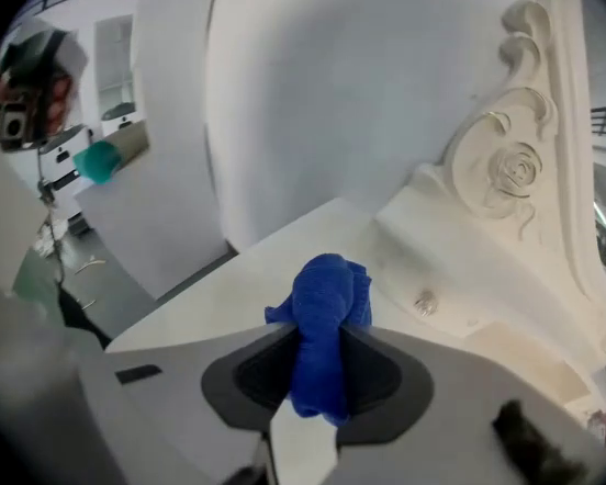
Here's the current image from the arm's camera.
<question>Which has the larger depth value, the surface at (372,139) or the surface at (181,185)?</question>
<answer>The surface at (181,185).</answer>
<question>what depth is the surface at (186,113) at
Round it.</question>
<answer>Approximately 51 cm.</answer>
<question>Give me the direct distance from the surface at (187,192) to the surface at (372,139). Round it.</question>
<answer>Approximately 84 cm.</answer>
<question>Work out how much farther the surface at (316,94) lies from the camera than the surface at (359,354) does. Round it.</question>
<answer>Approximately 20 cm.</answer>
<question>Between the surface at (186,113) and the surface at (189,108), how far is it? Round it.</question>
<answer>Approximately 3 cm.</answer>
<question>distance camera the surface at (189,108)
Round it.</question>
<answer>Approximately 51 cm.</answer>
<question>Please report the distance between the lens and the surface at (187,192). Round it.</question>
<answer>Approximately 72 cm.</answer>
